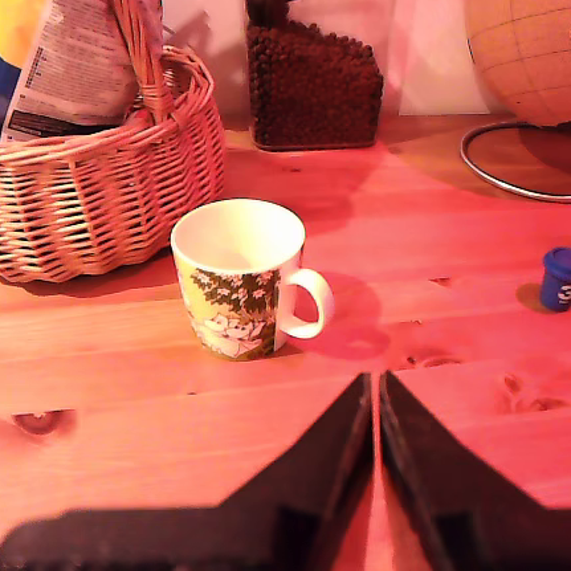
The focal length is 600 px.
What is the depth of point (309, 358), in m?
0.403
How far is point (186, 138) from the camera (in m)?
0.433
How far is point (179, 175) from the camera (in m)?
0.436
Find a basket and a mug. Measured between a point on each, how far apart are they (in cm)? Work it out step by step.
Basket: pixel (61, 207), depth ≈ 38.8 cm
Mug: pixel (237, 247), depth ≈ 42.2 cm
Offset across the image ≈ 10.9 cm
Depth offset = 42.2 − 38.8 = 3.4 cm
Total distance = √(offset across the image² + depth offset²) = √(10.9² + 3.4²) = 11.4 cm
